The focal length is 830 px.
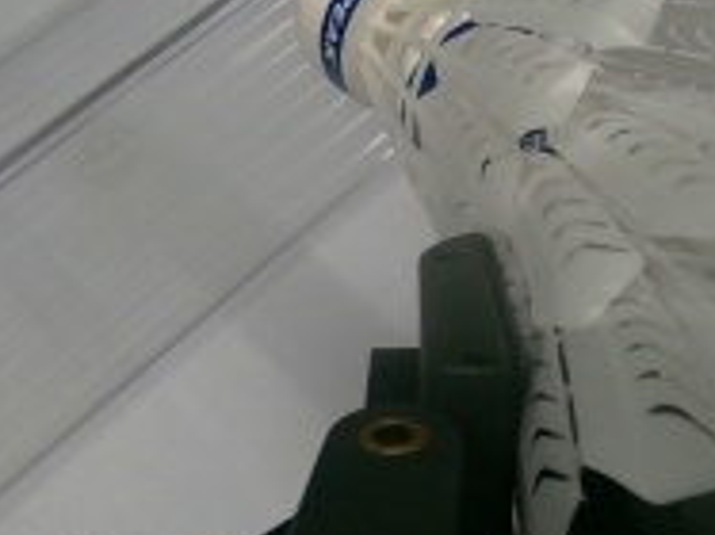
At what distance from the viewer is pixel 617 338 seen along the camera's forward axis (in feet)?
0.272

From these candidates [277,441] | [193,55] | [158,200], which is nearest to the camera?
[277,441]

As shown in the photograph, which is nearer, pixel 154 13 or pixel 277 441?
pixel 277 441

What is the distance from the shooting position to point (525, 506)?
7.7cm

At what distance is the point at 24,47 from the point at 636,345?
11.00 inches

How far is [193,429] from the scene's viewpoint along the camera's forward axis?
0.205 m

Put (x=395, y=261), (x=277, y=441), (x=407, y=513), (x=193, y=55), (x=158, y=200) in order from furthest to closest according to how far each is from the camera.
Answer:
(x=193, y=55)
(x=158, y=200)
(x=395, y=261)
(x=277, y=441)
(x=407, y=513)

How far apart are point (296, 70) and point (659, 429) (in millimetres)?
213

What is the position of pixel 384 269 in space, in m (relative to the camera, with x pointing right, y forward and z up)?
(0.008, 0.217, -0.001)

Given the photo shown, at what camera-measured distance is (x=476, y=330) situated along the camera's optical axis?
85 millimetres

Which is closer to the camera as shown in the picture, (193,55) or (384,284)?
(384,284)

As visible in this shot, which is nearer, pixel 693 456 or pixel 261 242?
pixel 693 456

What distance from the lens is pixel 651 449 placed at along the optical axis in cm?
6.9

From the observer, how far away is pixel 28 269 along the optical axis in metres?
0.245

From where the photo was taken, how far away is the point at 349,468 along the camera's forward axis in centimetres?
6.8

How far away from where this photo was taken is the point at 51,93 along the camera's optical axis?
287 mm

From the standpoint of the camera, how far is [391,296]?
0.697ft

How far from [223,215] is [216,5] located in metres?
0.085

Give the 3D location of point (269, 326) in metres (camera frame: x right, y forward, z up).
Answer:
(-0.022, 0.217, -0.015)

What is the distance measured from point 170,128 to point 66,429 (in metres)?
0.098

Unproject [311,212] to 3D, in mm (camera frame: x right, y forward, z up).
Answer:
(-12, 233, 15)

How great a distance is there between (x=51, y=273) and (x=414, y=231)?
0.104 m

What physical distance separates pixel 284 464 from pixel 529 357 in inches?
4.66
